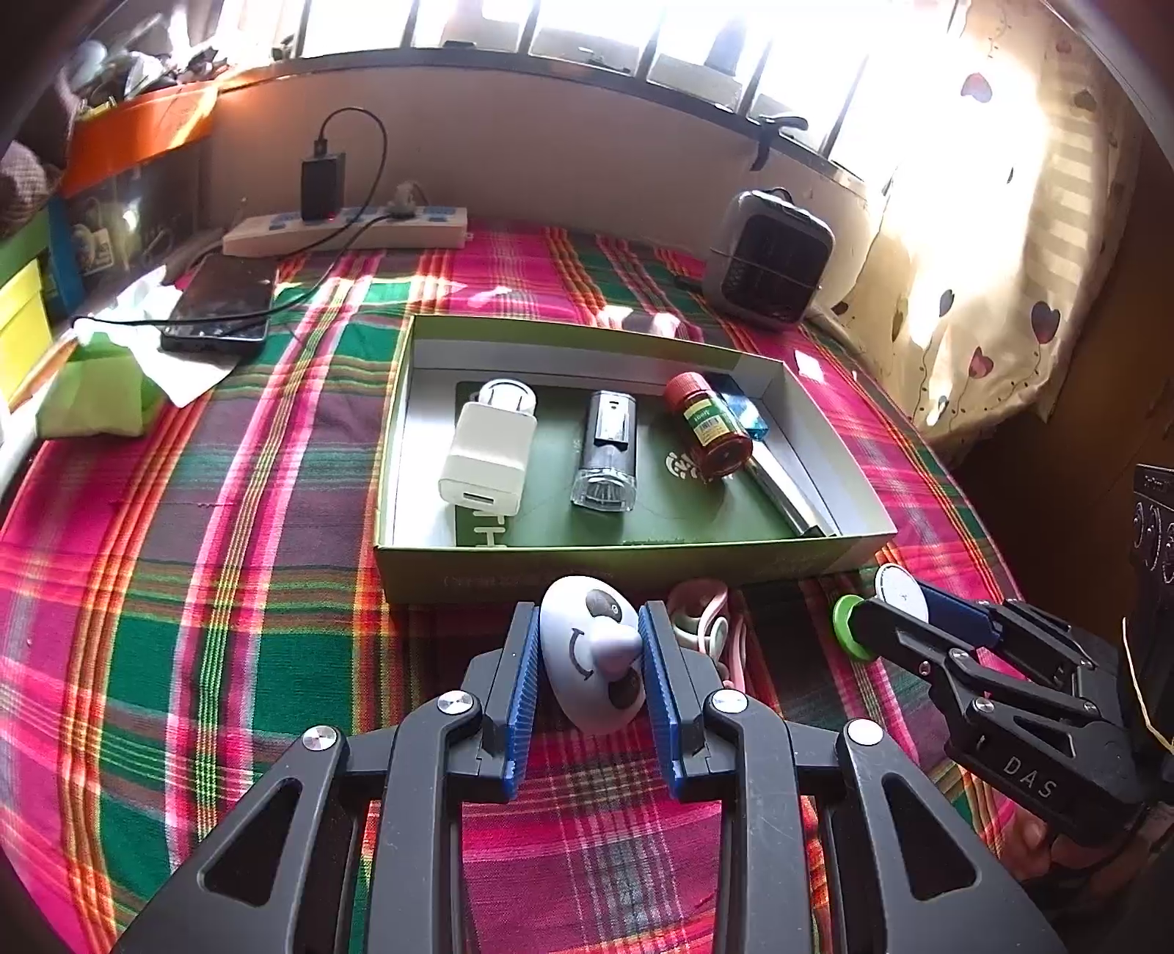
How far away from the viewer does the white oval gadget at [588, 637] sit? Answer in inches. 4.3 in
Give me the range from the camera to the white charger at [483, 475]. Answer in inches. 6.7 in
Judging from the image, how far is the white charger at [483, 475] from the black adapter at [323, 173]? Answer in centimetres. 38.3 cm
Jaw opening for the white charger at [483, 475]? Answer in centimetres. 3.1 cm
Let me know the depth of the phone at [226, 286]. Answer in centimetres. 22.5 cm
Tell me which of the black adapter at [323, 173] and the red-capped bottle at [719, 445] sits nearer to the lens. The red-capped bottle
